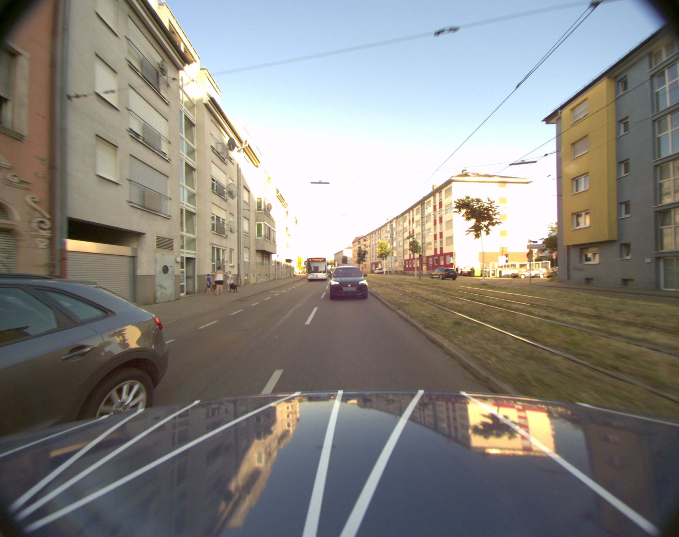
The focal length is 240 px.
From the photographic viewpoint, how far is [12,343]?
1808mm

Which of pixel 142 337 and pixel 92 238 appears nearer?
pixel 142 337

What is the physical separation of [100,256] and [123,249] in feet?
5.36

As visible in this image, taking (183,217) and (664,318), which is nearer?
(664,318)

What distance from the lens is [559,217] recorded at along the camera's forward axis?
20.9 meters

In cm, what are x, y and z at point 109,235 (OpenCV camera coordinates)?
(-953, -145, 982)

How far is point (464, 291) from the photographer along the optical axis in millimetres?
13358

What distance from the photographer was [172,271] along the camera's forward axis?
11524 millimetres

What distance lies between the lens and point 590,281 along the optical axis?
729 inches

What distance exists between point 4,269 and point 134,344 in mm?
7379

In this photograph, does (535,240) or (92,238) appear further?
(535,240)

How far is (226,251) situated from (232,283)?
8.53 feet

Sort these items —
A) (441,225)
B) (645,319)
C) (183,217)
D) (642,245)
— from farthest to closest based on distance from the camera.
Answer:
1. (441,225)
2. (642,245)
3. (183,217)
4. (645,319)

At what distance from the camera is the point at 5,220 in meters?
5.84

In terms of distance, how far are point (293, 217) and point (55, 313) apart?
1668 inches

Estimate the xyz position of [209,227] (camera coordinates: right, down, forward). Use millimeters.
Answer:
(-8335, -2775, 15157)

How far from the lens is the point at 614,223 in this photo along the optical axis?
16.4 m

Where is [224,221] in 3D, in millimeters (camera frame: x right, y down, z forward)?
(-8505, -3616, 17393)

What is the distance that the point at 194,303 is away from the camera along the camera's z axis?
1165 cm

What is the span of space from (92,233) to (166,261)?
270cm

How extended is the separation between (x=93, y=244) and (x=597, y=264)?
3071 cm

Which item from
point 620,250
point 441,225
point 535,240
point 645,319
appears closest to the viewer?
point 645,319

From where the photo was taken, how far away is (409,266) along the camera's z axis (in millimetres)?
58524
